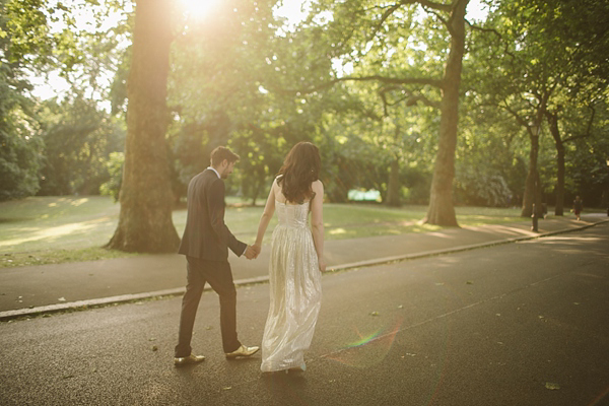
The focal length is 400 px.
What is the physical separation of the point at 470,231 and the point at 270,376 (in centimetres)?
1555

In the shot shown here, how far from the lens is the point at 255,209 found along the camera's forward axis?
1431 inches

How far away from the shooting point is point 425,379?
3.73 m

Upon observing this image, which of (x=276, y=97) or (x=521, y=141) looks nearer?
(x=276, y=97)

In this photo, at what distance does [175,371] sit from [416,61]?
24345mm

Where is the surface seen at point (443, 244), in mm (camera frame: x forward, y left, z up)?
(13672, -4775, -1417)

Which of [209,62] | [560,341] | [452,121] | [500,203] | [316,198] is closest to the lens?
[316,198]

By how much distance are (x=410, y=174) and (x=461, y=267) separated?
4087 centimetres

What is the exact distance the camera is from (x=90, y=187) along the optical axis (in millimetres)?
52906

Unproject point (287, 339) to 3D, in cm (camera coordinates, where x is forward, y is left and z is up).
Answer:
(379, 16, -130)

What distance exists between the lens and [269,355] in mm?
3756

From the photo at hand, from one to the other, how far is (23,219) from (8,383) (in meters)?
24.9

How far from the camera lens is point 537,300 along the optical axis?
6.40m

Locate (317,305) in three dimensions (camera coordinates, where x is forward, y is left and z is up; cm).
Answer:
(397, -13, -102)

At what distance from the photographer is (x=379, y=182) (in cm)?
5053

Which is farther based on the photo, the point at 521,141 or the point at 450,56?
the point at 521,141

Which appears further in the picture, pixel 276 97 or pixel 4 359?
pixel 276 97

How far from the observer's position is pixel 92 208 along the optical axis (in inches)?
1348

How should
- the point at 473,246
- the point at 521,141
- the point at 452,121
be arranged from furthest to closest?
1. the point at 521,141
2. the point at 452,121
3. the point at 473,246

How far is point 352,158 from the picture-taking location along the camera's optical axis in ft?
145

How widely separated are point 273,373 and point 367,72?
21615 millimetres

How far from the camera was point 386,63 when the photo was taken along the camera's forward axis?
23859mm

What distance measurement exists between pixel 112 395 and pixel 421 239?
12.8 metres
